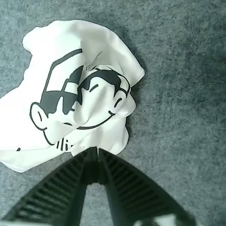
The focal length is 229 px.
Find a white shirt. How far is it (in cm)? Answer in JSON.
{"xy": [58, 78], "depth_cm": 19.3}
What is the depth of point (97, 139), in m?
0.257
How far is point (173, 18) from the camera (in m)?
0.253
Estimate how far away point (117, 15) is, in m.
0.266
